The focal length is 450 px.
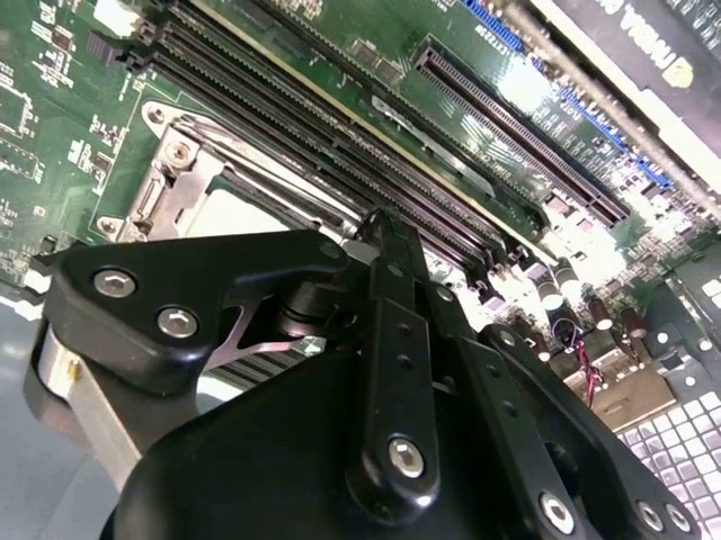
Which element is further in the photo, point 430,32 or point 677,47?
point 430,32

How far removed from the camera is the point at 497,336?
118 mm

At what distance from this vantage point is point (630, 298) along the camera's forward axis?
0.612ft

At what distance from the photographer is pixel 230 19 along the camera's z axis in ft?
0.337

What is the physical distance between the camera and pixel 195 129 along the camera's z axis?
15.0 centimetres

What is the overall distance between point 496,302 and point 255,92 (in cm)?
11.2

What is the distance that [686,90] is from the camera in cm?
6.9

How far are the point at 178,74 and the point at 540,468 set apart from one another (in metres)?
0.142

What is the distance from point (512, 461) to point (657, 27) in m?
0.070

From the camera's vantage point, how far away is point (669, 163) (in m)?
0.075

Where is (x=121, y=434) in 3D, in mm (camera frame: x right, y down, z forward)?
(-36, 25, 66)

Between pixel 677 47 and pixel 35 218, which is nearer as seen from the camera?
pixel 677 47

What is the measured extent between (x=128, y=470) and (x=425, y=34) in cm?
12.9

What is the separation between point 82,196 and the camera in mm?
172

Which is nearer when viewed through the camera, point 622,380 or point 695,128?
point 695,128

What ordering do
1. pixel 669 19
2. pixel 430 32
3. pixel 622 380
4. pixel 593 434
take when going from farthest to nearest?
pixel 622 380
pixel 430 32
pixel 593 434
pixel 669 19

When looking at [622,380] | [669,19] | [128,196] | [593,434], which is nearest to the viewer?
[669,19]

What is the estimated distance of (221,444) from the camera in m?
0.061

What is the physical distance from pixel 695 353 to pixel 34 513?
0.254m

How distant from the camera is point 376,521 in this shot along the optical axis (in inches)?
2.40

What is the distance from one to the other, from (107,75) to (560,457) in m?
0.169

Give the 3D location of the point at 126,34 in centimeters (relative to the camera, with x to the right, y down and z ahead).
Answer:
(-6.3, -6.3, 11.9)

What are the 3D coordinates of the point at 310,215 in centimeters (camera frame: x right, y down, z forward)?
(-1.8, -1.9, 16.6)
